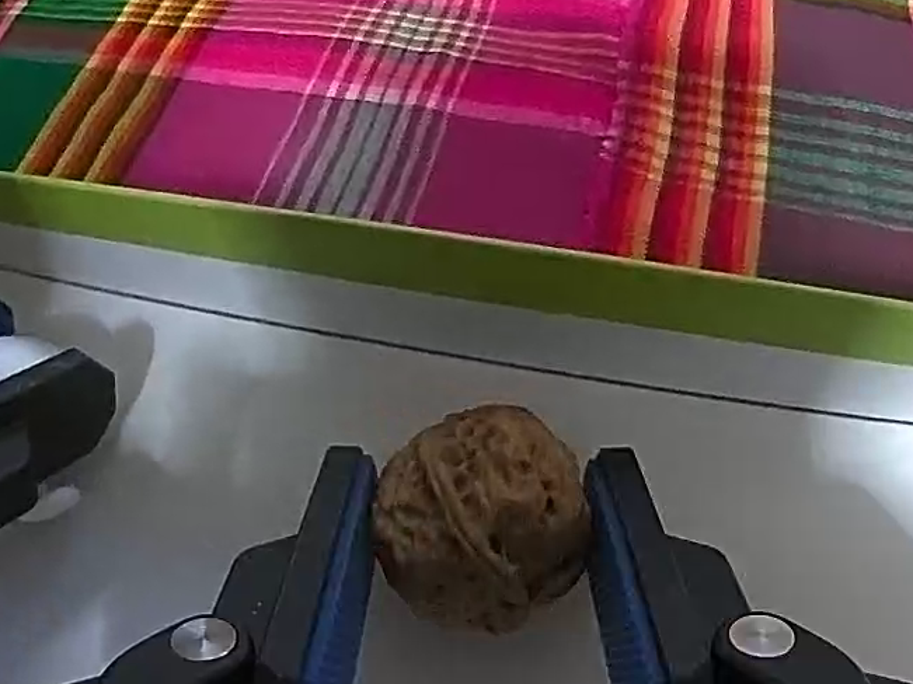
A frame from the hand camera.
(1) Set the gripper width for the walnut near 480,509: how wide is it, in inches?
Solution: Just about 1.2 inches.
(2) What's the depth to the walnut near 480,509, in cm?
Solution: About 10.4 centimetres.
